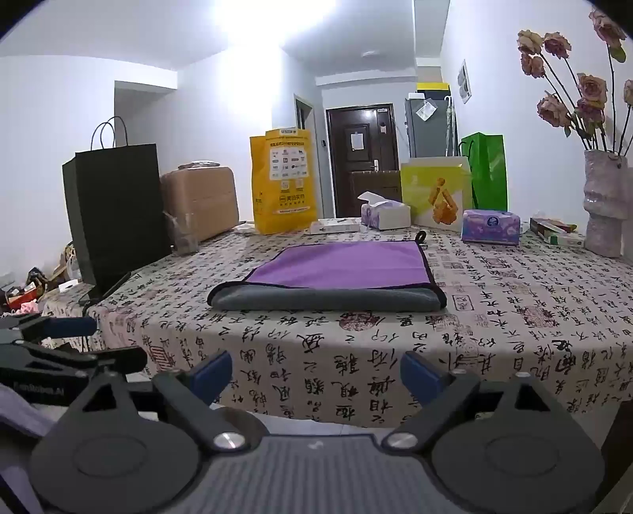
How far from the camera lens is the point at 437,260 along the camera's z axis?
0.48 meters

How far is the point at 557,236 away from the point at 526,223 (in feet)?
0.88

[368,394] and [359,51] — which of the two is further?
[359,51]

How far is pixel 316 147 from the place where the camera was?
435.9 cm

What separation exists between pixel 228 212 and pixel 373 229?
19.92 inches

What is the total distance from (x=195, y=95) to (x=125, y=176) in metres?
3.29

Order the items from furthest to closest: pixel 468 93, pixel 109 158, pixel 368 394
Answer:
pixel 468 93 → pixel 109 158 → pixel 368 394

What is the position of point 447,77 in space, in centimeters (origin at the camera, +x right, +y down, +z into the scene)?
(153.0, -245.0, 258.1)

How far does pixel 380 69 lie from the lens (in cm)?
375.1

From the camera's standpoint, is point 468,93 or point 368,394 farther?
point 468,93

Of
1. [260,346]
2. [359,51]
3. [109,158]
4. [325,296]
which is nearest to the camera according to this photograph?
[260,346]

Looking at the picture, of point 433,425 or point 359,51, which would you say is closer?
point 433,425

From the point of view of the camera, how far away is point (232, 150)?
3022mm

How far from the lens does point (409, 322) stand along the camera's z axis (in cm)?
30.0

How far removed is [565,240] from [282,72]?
3.69 m

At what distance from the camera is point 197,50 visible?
2.44m

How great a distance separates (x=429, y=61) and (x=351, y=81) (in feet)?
5.27

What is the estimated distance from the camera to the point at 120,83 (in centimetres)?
211.3

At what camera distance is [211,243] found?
84.4 cm

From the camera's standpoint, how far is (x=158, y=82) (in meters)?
2.61

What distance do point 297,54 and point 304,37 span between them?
52.4 cm

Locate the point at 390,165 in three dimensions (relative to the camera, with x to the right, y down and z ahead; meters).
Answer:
(1.245, -2.058, 4.648)

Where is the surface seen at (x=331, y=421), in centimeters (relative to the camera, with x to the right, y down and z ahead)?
(1.5, 15.2, 30.3)
